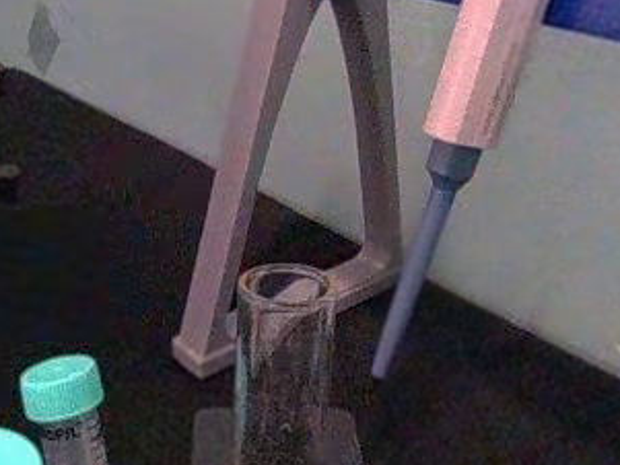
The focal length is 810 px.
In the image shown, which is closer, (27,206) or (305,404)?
(305,404)

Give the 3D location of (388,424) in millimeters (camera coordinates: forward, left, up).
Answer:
(403, -37, -92)

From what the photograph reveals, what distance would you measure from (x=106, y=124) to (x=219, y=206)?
36.9 centimetres

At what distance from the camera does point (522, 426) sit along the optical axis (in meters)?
0.408

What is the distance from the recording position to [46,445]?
0.736 feet

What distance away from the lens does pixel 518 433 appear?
404mm

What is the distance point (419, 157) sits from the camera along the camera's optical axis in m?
0.505

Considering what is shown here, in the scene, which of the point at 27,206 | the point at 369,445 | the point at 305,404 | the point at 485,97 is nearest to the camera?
the point at 305,404

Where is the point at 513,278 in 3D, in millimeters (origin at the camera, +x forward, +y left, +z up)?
(483, -117, -26)

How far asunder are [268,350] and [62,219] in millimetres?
458

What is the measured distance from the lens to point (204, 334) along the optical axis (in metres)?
0.415

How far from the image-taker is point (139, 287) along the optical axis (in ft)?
1.625

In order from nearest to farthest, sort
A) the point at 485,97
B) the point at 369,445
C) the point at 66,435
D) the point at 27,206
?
the point at 66,435
the point at 485,97
the point at 369,445
the point at 27,206

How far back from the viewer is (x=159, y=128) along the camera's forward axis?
70.5 cm

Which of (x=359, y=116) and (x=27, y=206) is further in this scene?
(x=27, y=206)

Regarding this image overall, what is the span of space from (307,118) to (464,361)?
0.683 feet

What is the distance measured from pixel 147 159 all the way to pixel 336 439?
538mm

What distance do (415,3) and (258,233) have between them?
0.613ft

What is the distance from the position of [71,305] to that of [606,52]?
1.055ft

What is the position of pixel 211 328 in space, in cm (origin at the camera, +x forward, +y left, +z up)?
(41.4, 5.1, -4.8)

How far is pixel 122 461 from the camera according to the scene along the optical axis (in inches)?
14.31

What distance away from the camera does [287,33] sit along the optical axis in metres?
0.370

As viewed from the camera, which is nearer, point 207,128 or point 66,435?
point 66,435
